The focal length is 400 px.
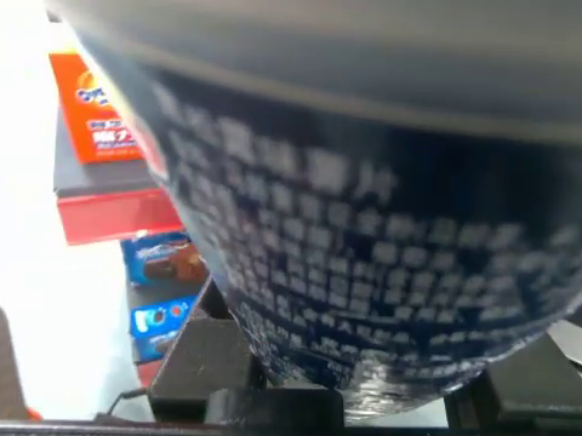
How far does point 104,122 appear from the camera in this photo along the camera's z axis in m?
0.319

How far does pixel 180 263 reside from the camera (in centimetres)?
70.1

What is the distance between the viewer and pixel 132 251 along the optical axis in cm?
68.3

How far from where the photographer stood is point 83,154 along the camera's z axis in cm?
32.9

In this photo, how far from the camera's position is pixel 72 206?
1.028 feet

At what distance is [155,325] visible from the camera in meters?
0.594

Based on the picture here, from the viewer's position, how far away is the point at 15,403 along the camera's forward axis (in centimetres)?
26.9
